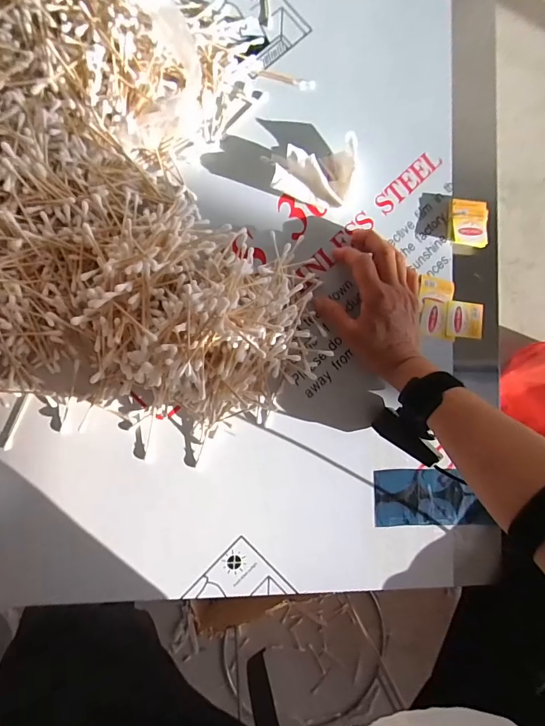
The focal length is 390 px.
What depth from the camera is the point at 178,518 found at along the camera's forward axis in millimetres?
392

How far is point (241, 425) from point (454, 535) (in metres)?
0.26

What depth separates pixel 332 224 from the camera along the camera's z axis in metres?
0.43

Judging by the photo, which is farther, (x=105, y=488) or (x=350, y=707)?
(x=350, y=707)

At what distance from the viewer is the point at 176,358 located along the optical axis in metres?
0.33

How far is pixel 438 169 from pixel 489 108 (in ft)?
0.39

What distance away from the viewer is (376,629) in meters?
0.83

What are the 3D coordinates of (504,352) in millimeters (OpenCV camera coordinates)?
(541, -24, 904)

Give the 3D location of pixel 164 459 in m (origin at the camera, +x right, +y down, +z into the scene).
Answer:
(-0.108, 0.097, 0.393)

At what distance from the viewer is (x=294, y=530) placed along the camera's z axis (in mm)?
402

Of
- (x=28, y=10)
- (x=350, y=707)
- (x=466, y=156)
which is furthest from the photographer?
(x=350, y=707)

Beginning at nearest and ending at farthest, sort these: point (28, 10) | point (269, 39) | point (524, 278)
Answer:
point (28, 10) < point (269, 39) < point (524, 278)

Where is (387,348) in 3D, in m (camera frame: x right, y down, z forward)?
(0.111, -0.014, 0.378)

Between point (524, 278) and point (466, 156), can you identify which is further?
point (524, 278)

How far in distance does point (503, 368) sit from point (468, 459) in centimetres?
71.3

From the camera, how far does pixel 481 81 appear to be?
0.49 m

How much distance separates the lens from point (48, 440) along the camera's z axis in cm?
38.0

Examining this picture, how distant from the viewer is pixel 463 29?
511 millimetres

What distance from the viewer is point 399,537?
41.4 centimetres

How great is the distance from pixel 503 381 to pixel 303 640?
73.4cm

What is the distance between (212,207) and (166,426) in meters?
0.23

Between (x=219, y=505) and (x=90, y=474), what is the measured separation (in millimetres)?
129

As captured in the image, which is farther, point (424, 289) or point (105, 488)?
point (424, 289)
